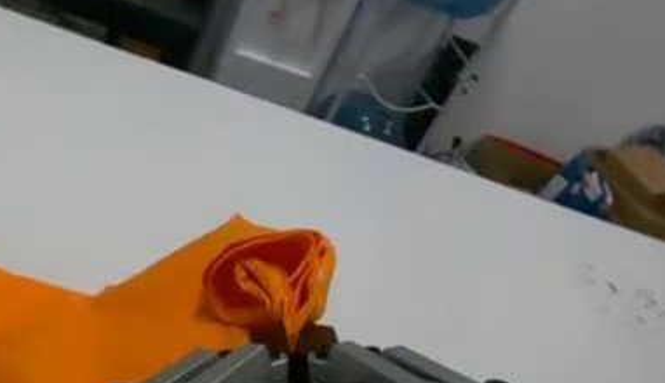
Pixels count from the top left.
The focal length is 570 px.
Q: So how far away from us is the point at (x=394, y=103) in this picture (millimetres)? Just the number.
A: 2160
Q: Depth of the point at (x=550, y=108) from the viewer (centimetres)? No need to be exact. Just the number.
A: 235
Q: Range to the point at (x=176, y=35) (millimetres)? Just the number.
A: 1838
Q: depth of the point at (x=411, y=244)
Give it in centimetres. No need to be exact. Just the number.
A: 54
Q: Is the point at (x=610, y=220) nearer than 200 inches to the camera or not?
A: yes
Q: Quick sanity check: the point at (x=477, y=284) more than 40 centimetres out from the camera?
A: yes
